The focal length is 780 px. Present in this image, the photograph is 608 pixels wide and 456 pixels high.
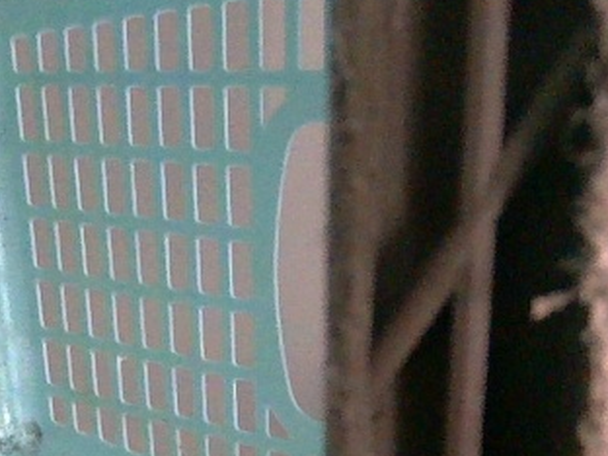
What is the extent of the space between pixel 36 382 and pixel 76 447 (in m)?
0.035

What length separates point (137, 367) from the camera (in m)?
0.318

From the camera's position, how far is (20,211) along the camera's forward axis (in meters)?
0.337

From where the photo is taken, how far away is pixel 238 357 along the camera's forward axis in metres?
0.286

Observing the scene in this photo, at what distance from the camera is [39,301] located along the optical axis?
1.128ft

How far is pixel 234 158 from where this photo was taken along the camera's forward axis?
27.2 centimetres

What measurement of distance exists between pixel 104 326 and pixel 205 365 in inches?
2.16

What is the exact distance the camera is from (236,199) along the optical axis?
27.4 cm

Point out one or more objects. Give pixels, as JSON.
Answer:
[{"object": "handle", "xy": [490, 236]}]

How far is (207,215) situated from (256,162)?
3.0 cm

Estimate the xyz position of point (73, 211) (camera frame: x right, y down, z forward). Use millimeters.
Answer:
(-94, -6, 323)

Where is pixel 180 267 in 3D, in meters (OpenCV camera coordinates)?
(-0.046, 0.016, 0.295)

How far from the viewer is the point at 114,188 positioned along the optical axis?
1.010ft

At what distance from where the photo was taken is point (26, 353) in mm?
352

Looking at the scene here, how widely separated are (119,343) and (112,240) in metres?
0.044
